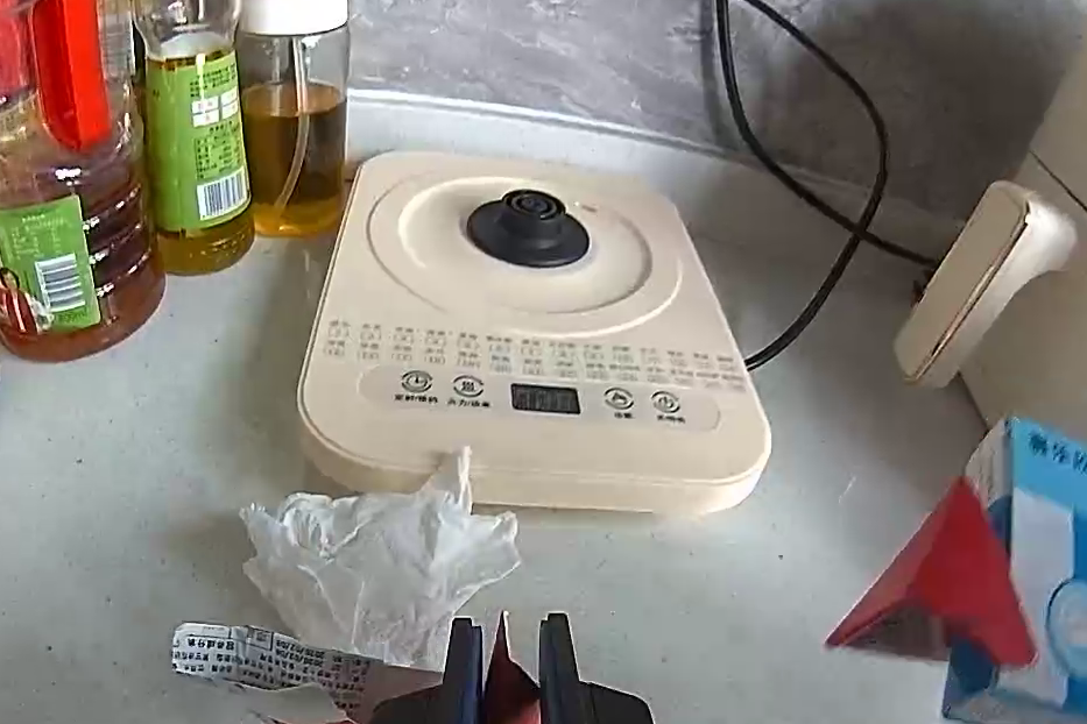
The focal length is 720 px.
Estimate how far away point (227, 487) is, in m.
0.237
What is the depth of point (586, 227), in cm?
33.1
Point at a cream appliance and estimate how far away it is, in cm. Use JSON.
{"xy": [533, 313], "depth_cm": 27.9}
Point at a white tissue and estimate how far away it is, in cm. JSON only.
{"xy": [371, 576], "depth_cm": 19.0}
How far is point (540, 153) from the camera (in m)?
0.372
